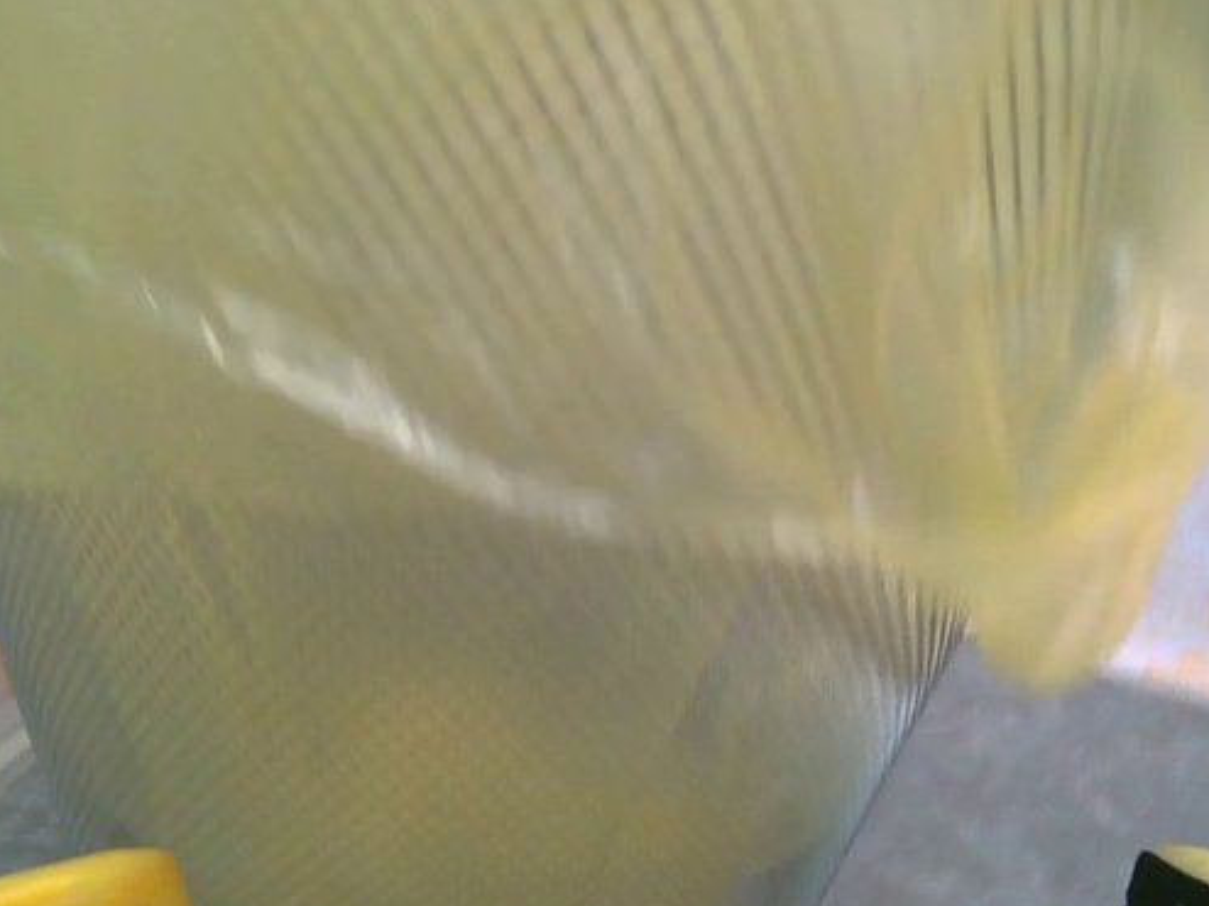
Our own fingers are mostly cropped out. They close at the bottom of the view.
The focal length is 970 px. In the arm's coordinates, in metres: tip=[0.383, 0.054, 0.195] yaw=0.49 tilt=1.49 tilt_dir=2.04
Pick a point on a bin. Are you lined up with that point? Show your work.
Bin: pixel (473, 789)
Going straight down, the gripper lands: below the image
Gap right in the image ≈ -0.020 m
Gap up in the image ≈ 0.047 m
Image right, in the arm's axes = (cos(yaw), sin(yaw)) = (cos(0.49), sin(0.49)) = (0.882, 0.471)
Image up, in the arm's axes = (-sin(yaw), cos(yaw)) = (-0.471, 0.882)
Move = gap right × image right + gap up × image up = -0.020 × (0.882, 0.471) + 0.047 × (-0.471, 0.882) = (-0.040, 0.032) m
Goal = tip + move = (0.383, 0.054) + (-0.040, 0.032) = (0.343, 0.086) m
Length of the move = √((-0.040)² + 0.032²) = 0.051 m
Lined up (within 0.02 m)? 0.051 ≥ 0.02, so no
